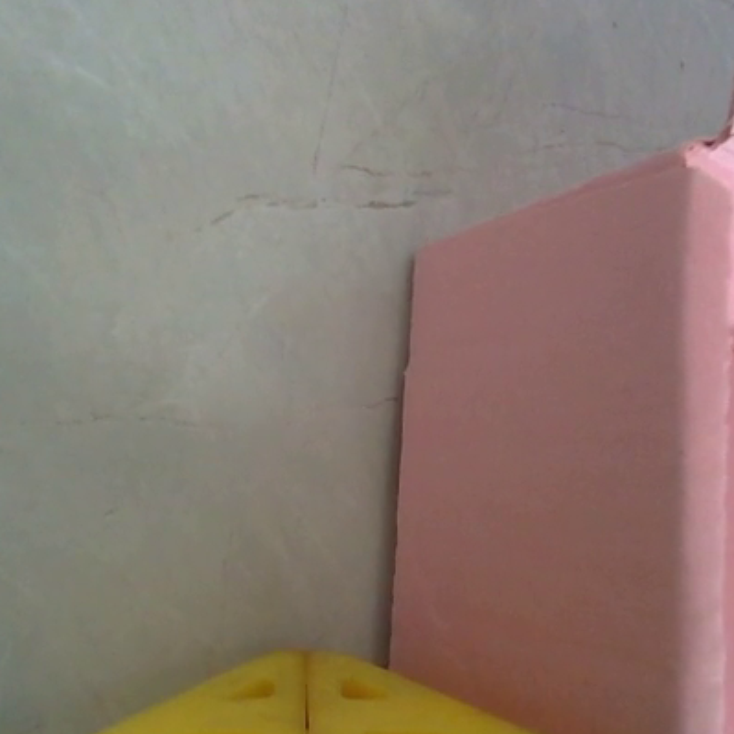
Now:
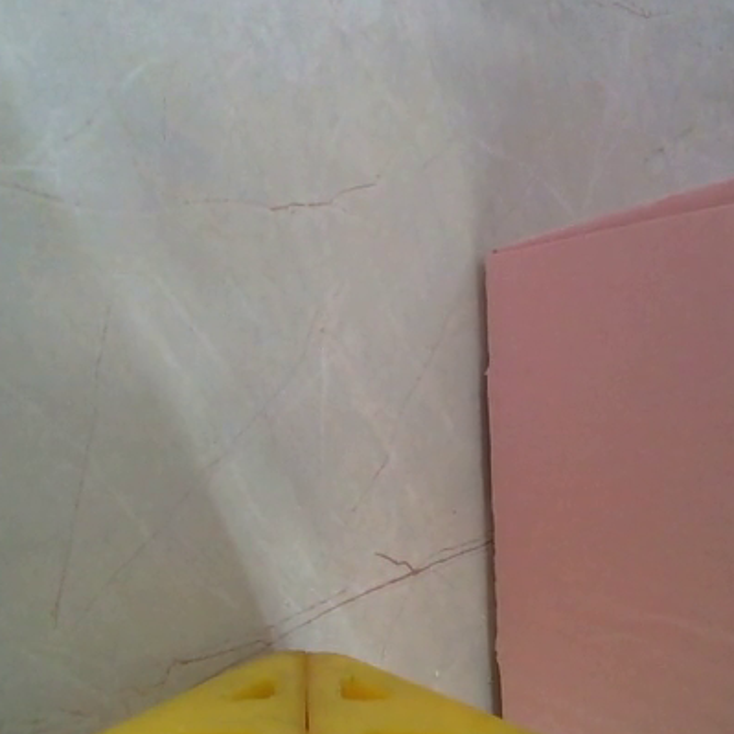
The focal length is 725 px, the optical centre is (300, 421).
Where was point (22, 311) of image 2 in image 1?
[165, 528]
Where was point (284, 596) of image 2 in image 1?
out of view
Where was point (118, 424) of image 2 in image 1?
[240, 616]
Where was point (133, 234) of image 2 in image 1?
[255, 448]
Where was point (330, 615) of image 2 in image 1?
out of view
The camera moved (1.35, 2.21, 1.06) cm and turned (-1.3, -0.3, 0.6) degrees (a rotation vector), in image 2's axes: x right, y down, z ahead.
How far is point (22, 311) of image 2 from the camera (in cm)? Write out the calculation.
Match in image 1: (165, 528)
Lens distortion: small
Without the rotation = (165, 528) rotated by (1.3, 0.3, -0.6) degrees = (170, 513)
Disparity in y = 513 - 311 = 202 px
Pixels from centre = 513 - 421 = 92 px
Depth = (focal length * move down - pixels from centre * move ahead) / disparity = (725 * 2.21 - 92 * 1.06) / 202 = (1602.25 - 97.52) / 202 = 1504.73 / 202 = 7.4 cm
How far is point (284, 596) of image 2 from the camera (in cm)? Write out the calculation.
Match in image 1: out of view, so can't triangulate
Depth ~ 9.3 cm
